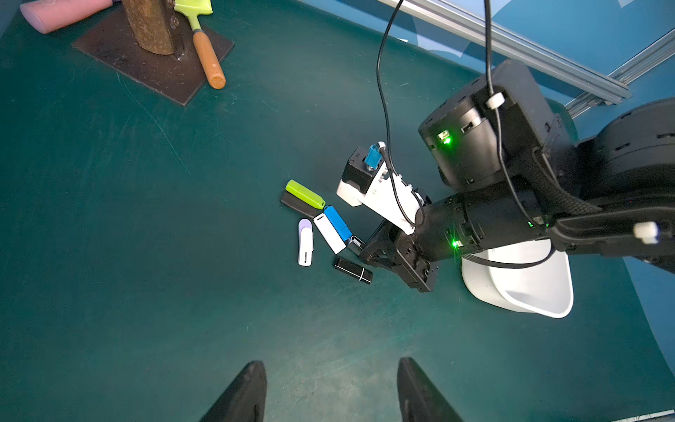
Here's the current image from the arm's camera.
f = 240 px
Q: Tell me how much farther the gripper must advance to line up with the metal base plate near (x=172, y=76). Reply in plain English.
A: The gripper's remaining advance to be level with the metal base plate near (x=172, y=76) is 30.7cm.
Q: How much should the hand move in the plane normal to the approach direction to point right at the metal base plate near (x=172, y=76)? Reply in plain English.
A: To center the metal base plate near (x=172, y=76) on the tool axis, the gripper moves 22.1cm to the left and 10.7cm up.
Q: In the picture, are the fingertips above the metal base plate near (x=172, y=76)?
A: No.
